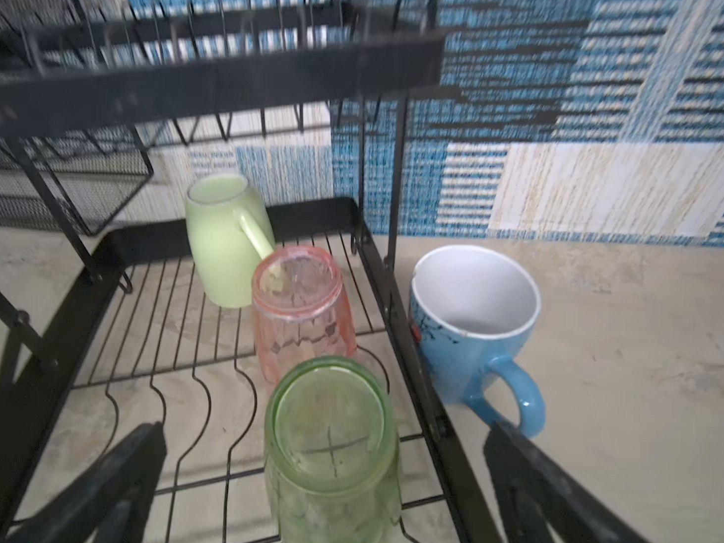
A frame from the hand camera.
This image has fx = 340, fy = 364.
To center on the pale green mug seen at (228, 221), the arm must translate left.
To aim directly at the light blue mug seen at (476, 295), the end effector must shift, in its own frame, down.
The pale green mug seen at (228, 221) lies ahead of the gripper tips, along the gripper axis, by 20.7cm.
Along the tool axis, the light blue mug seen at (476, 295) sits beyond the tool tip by 16.4cm.
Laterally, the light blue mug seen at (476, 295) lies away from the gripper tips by 12.0cm right.
